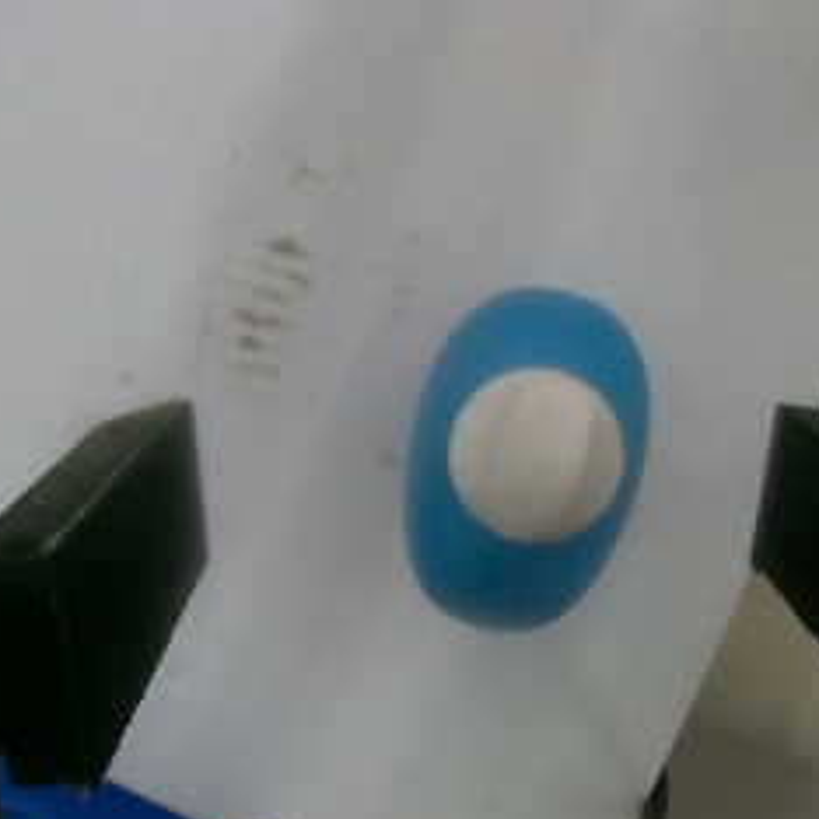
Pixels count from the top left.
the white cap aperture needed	1.2 inches
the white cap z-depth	5.4 inches
